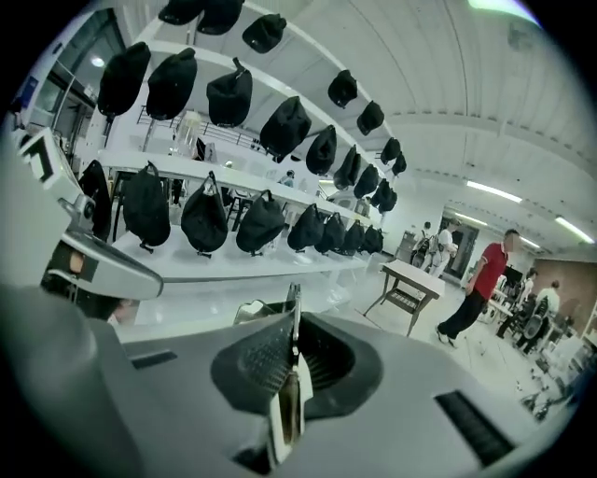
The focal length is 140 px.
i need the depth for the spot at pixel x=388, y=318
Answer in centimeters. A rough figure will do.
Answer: 150 centimeters
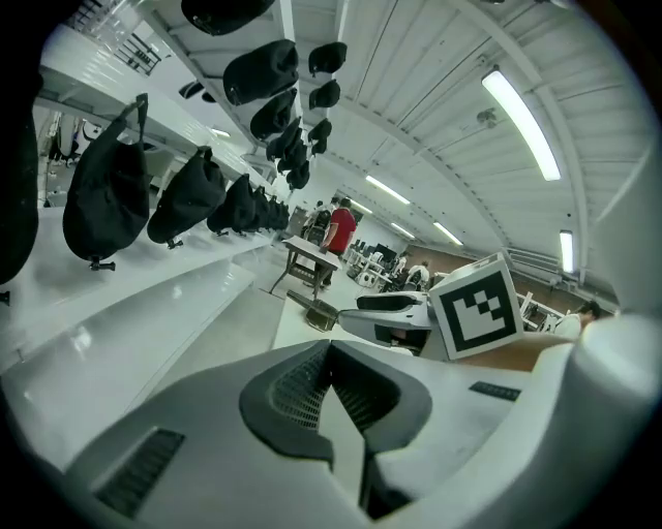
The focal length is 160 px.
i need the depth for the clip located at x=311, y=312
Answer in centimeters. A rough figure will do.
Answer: 29 centimeters
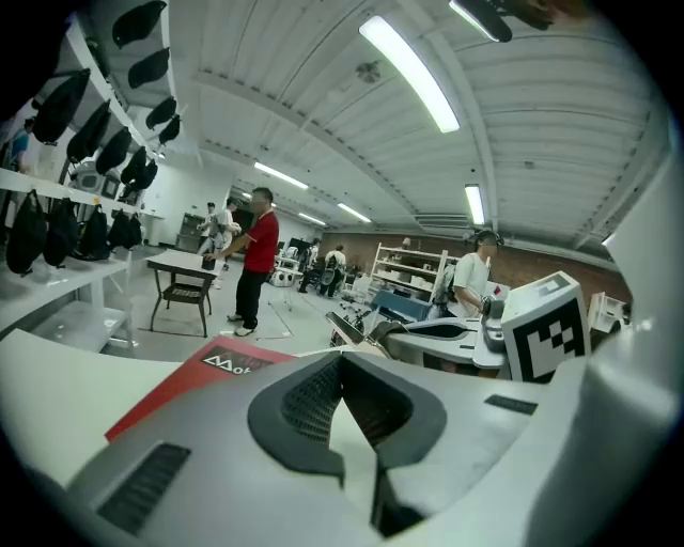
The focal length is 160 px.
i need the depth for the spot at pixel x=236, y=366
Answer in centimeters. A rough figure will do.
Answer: 20 centimeters
